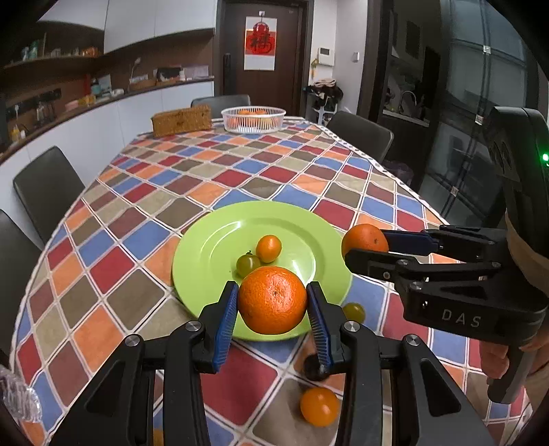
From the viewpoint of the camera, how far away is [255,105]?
201.9cm

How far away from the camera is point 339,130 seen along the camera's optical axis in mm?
759

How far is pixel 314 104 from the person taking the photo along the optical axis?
1.858 meters

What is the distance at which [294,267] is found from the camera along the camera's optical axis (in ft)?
0.849

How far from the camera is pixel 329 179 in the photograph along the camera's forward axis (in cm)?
45.6

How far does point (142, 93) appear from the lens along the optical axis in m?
1.245

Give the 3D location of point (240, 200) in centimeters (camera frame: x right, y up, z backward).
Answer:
(-5.6, 5.9, -37.3)

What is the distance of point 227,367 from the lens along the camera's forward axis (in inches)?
6.55

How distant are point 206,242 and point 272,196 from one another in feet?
0.546

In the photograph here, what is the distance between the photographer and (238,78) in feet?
5.813

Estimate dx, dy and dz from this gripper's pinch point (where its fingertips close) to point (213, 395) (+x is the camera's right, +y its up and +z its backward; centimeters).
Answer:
(-5.2, -11.1, -1.3)

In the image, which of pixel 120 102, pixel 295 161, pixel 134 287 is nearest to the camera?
pixel 134 287

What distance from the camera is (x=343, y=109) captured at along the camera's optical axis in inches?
70.08

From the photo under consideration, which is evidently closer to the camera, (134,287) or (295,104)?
(134,287)

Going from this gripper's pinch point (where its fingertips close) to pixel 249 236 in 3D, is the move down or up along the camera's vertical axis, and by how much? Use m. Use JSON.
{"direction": "up", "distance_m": 0.030}

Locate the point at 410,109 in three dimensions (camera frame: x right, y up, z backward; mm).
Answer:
(1890, 1692, -2065)

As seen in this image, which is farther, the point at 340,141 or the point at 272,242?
the point at 340,141

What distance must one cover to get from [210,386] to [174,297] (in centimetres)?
11.1

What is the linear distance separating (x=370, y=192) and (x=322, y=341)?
0.428 meters

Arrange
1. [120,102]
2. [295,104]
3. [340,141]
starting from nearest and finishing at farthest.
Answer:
[340,141]
[120,102]
[295,104]

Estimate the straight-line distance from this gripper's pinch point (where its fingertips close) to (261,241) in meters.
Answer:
0.127

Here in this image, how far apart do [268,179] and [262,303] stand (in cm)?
37.1

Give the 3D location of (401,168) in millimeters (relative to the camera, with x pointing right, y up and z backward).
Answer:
(1438, 726, -1958)

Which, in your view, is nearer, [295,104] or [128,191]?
[128,191]

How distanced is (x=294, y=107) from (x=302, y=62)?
0.573m

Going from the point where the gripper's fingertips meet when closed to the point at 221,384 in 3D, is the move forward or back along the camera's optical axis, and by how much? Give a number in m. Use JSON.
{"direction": "forward", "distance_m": 0.022}

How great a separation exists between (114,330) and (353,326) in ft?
0.811
